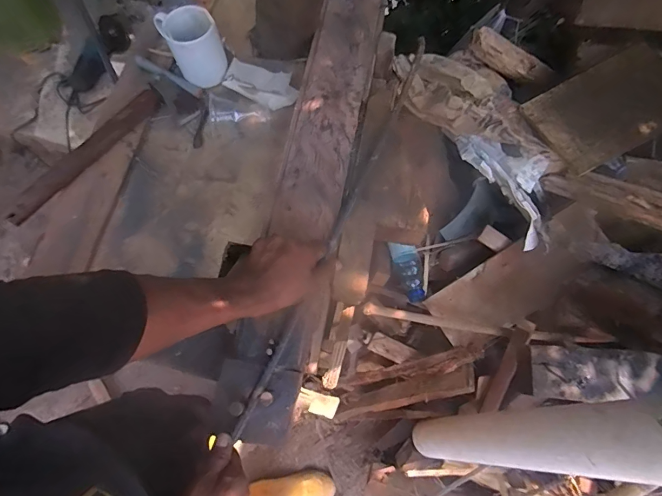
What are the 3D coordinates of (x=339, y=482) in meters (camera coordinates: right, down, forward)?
(0.023, 0.655, 1.136)

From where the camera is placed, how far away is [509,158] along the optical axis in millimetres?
755

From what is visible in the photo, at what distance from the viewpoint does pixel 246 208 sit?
2.094 ft

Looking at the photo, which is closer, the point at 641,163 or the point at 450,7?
the point at 641,163

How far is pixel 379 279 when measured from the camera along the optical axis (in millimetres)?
908

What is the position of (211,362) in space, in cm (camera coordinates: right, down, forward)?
(-16.9, 16.2, 57.3)

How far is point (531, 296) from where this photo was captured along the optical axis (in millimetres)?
892

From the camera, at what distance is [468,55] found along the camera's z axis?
3.093ft

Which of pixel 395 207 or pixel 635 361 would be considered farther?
pixel 635 361

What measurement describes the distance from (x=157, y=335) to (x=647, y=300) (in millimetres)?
844

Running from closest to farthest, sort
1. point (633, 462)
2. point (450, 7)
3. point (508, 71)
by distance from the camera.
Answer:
point (633, 462)
point (508, 71)
point (450, 7)

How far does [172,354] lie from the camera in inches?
21.99

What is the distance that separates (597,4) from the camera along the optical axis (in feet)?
2.774

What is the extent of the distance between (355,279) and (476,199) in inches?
19.58

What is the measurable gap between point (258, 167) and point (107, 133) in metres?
0.245

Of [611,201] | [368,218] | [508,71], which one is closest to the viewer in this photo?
[368,218]

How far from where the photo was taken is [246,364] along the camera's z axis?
51.6cm

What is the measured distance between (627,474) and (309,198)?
514 mm

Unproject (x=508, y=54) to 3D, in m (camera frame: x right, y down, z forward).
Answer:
(0.389, -0.424, 0.891)

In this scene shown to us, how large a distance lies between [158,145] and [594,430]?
729 mm

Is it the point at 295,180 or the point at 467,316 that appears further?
the point at 467,316

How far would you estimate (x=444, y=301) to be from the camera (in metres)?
0.913
